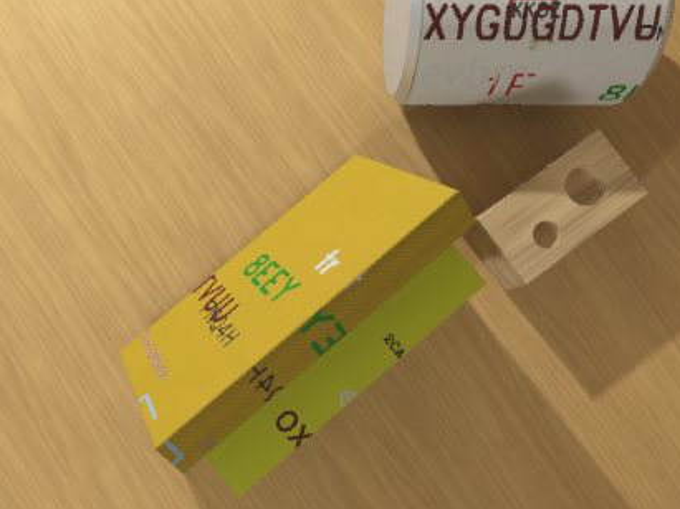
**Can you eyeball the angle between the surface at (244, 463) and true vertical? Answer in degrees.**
90 degrees.

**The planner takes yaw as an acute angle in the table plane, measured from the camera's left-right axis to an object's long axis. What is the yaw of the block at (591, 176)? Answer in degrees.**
37 degrees.

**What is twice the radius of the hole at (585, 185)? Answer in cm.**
1.9 cm.

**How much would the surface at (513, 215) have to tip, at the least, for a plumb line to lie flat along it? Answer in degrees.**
90 degrees.

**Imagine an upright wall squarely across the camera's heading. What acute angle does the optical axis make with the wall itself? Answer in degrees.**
10 degrees.

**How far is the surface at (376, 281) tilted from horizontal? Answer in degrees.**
33 degrees.

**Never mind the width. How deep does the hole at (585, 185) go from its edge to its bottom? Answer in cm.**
0.6 cm.

